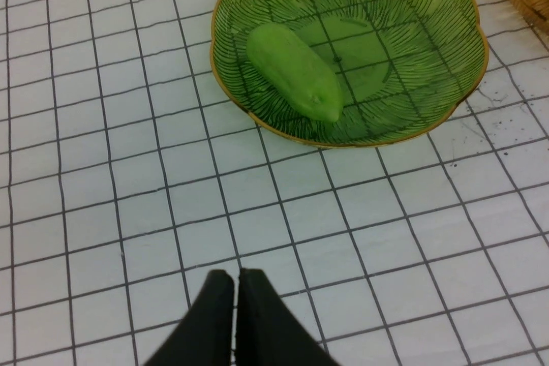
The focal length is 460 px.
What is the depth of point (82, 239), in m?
0.403
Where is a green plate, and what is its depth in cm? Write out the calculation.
Location: (407, 127)
Edges: (214, 74), (484, 74)
Size in the image = 484 - 214 = 270 px
Physical size ≈ 23.1 cm
Distance = focal length * physical size / size in the image = 460 * 23.1 / 270 = 39.4 cm
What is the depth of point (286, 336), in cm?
8.3
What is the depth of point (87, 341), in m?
0.366
